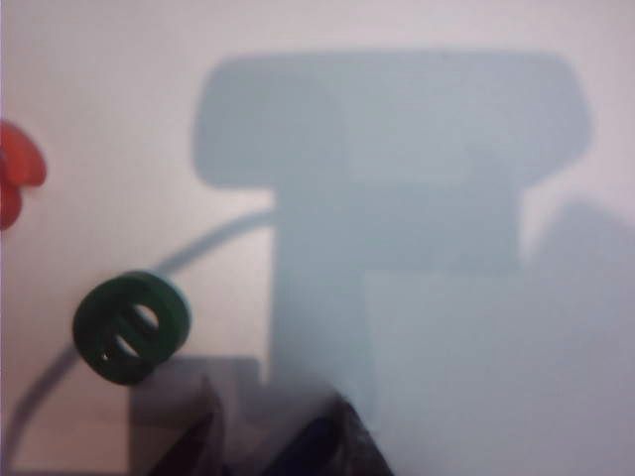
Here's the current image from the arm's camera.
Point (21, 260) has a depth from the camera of 99 mm.
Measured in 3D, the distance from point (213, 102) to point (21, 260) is 55 mm.
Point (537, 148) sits 91 mm from the camera.
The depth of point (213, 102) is 93 mm.
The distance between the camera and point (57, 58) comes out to 93 mm.
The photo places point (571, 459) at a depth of 100 mm.
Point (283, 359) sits 100 mm from the camera.
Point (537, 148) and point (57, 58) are 99 mm apart.
